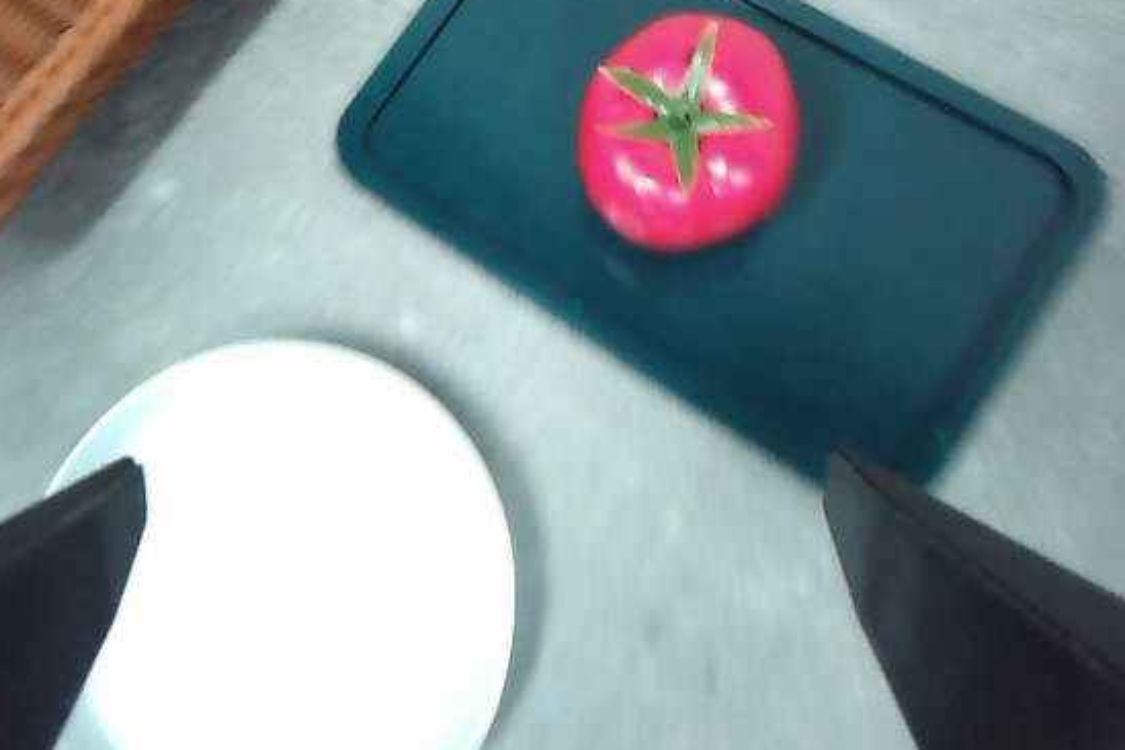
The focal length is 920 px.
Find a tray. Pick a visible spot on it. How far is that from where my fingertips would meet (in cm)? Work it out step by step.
Where the fingertips would meet: pixel (492, 483), depth: about 12.3 cm
Tray: pixel (923, 306), depth: about 34.0 cm
Ahead = object depth - fingertip depth = 34.0 - 12.3 = 21.7 cm
Right of the fingertips: about 15.9 cm
Down from the fingertips: about -1.3 cm
Total distance = sqrt(ahead^2 + right^2 + down^2) = sqrt(21.7^2 + 15.9^2 + (-1.3)^2) = 26.9 cm
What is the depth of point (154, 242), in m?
0.39
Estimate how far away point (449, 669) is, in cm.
33.2
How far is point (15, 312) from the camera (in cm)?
38.9
